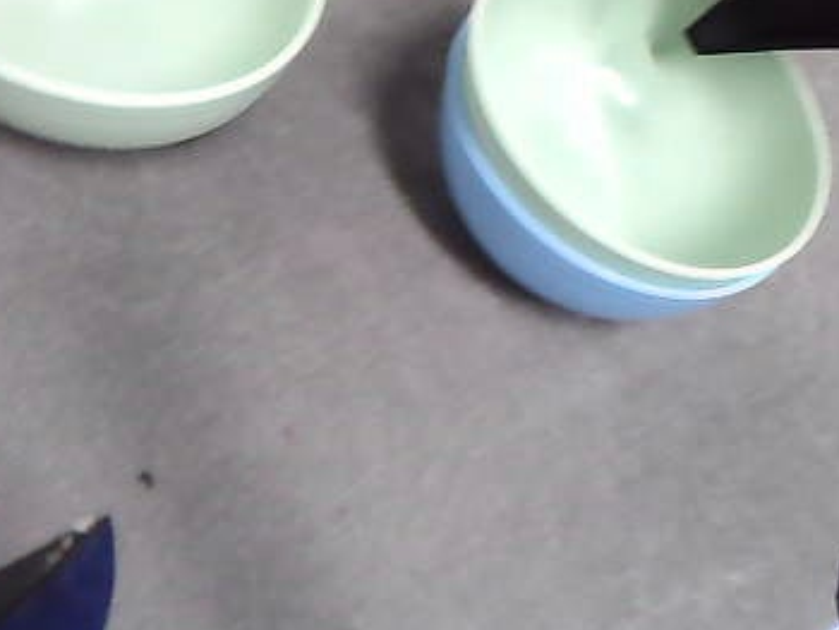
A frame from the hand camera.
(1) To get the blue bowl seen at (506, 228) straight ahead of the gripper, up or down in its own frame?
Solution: Down
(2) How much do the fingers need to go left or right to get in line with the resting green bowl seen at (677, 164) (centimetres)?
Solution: Right: 7.6 centimetres
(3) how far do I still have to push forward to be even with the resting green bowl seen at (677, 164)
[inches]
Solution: 12.2 inches
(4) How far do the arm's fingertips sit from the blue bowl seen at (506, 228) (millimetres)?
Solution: 230 millimetres
